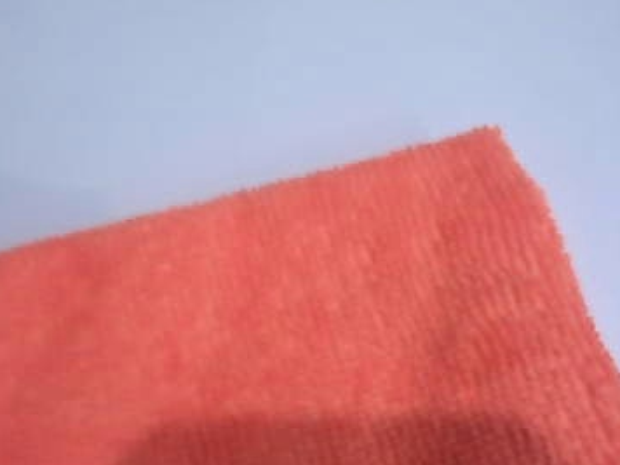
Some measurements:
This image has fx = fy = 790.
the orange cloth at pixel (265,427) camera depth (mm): 138
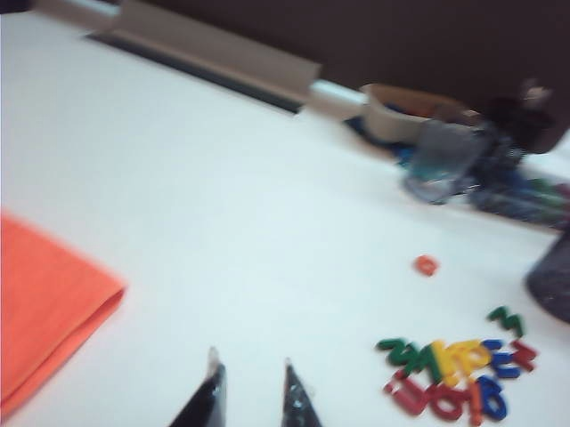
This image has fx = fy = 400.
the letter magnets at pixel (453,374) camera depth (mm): 312
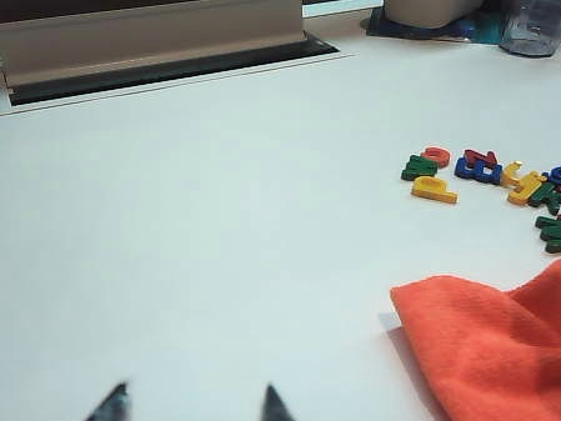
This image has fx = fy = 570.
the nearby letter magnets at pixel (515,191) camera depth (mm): 424
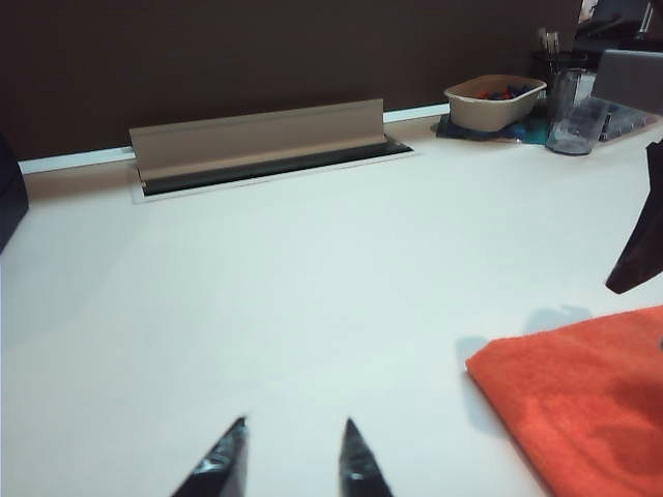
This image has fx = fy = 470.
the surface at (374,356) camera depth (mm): 331
